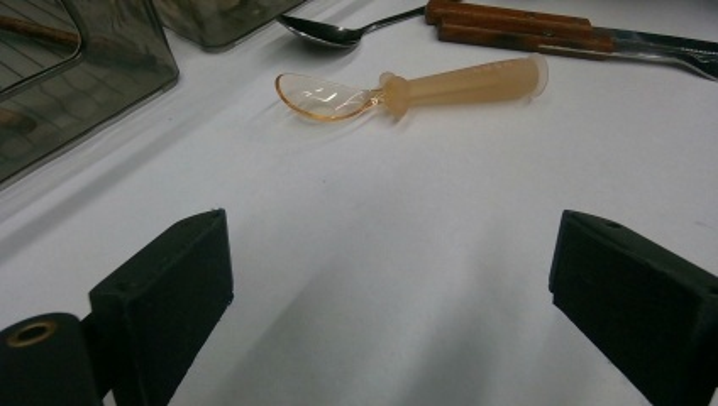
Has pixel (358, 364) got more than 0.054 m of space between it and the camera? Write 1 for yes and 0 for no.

1

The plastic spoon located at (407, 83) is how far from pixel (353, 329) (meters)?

0.116 m

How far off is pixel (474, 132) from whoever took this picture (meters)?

0.173 m

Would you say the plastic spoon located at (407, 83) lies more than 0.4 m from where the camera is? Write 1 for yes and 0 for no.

0

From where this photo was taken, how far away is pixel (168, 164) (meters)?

0.154 m

